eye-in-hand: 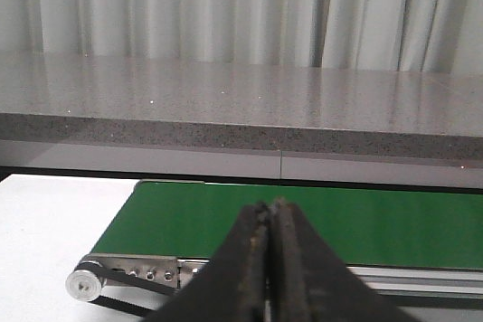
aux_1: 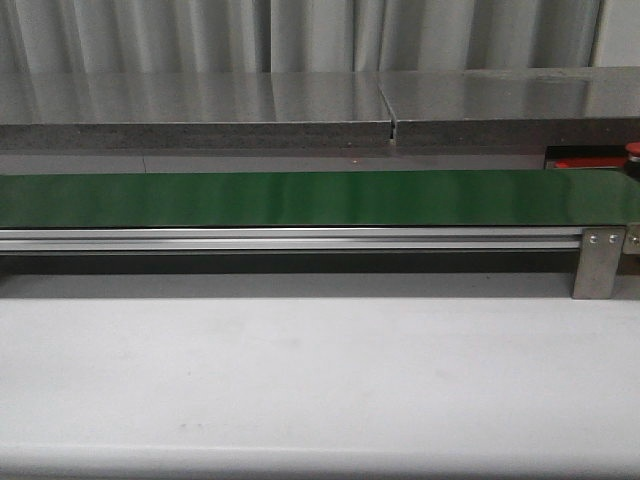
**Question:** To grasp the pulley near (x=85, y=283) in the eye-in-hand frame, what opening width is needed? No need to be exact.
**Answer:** About 3 centimeters.

